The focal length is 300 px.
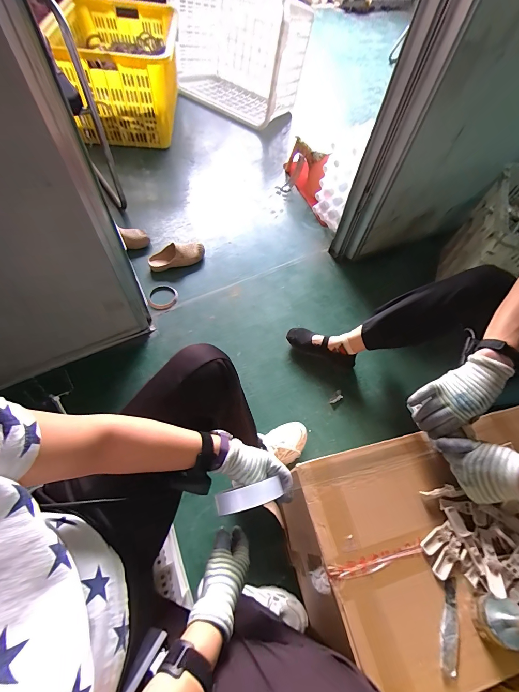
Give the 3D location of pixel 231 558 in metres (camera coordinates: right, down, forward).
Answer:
(-0.046, 0.345, 0.488)

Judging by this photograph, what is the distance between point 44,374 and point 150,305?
1.370ft

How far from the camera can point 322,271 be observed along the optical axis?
1294mm

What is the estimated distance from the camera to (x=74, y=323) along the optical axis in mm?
971

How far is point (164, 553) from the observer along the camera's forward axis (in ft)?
2.039

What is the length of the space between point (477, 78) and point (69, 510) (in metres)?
1.325

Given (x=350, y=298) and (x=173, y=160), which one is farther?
(x=173, y=160)

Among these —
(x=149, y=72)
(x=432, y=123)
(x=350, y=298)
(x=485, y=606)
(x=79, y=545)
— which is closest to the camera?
(x=79, y=545)

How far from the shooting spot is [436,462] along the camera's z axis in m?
0.595

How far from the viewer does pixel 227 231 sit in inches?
55.93

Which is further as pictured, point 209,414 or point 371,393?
point 371,393

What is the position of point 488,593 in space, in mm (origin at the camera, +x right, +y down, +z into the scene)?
(361, 391, 475)

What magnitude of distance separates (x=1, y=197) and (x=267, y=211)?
3.457 feet

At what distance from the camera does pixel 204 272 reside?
127.5 centimetres

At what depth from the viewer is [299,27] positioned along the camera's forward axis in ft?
4.743

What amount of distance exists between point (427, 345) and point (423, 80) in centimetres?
72.6

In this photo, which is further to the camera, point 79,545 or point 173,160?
point 173,160

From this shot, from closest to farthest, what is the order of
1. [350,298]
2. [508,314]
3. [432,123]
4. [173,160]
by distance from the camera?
1. [508,314]
2. [432,123]
3. [350,298]
4. [173,160]

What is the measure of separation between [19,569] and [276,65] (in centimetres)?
201.4

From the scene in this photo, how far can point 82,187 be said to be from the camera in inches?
28.49

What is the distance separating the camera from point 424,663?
0.442 metres

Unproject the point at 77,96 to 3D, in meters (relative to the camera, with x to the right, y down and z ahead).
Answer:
(-0.758, -1.041, 1.255)

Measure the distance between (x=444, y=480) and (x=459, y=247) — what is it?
1.033 meters
